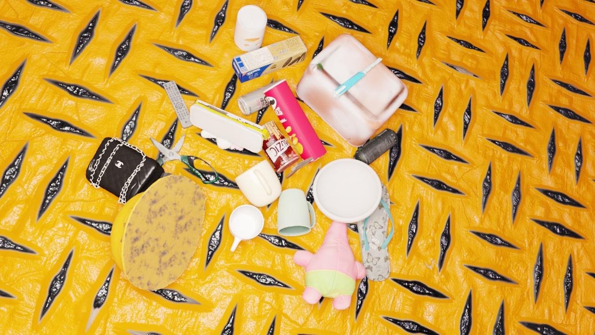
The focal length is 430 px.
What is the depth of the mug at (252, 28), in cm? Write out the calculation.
Endpoints: (254, 5), (246, 51)
Physical span ≈ 12.9 cm
Span in pixels = √((254 − 246)² + (51 − 5)²) = 47 px
Distance from the camera = focal length × physical span / span in pixels = 430 × 12.9 / 47 = 118.0 cm
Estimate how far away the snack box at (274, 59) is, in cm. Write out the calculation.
Endpoints: (234, 70), (305, 46)
Physical span ≈ 21.0 cm
Span in pixels = √((305 − 234)² + (70 − 46)²) = 75 px
Distance from the camera = focal length × physical span / span in pixels = 430 × 21.0 / 75 = 120.4 cm
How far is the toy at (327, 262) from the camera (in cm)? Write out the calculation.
Endpoints: (334, 221), (335, 308)
Physical span ≈ 21.9 cm
Span in pixels = √((335 − 334)² + (308 − 221)²) = 87 px
Distance from the camera = focal length × physical span / span in pixels = 430 × 21.9 / 87 = 108.2 cm
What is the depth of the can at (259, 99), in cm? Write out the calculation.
Endpoints: (237, 100), (281, 80)
Physical span ≈ 13.1 cm
Span in pixels = √((281 − 237)² + (100 − 80)²) = 48 px
Distance from the camera = focal length × physical span / span in pixels = 430 × 13.1 / 48 = 117.4 cm
